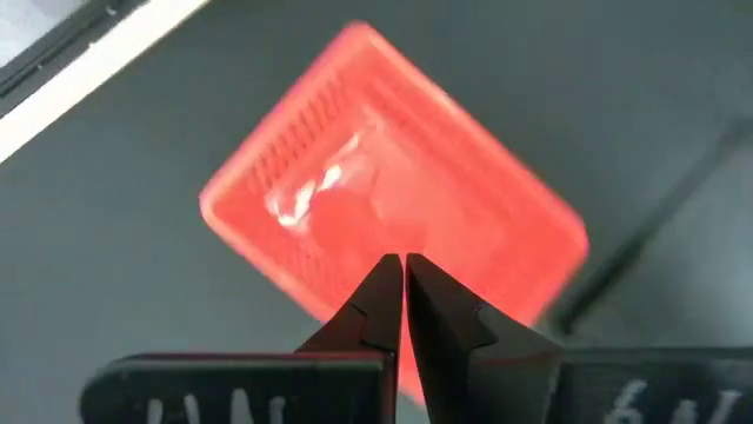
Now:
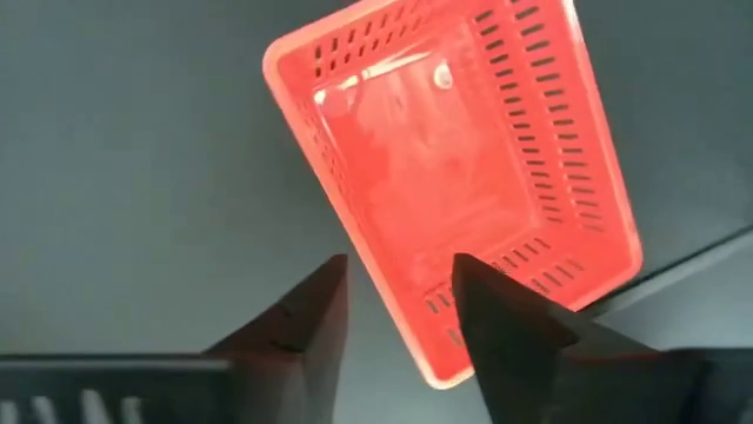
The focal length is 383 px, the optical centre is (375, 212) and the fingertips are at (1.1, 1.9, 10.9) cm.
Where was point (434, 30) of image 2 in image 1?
[347, 119]
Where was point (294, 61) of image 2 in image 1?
[231, 194]
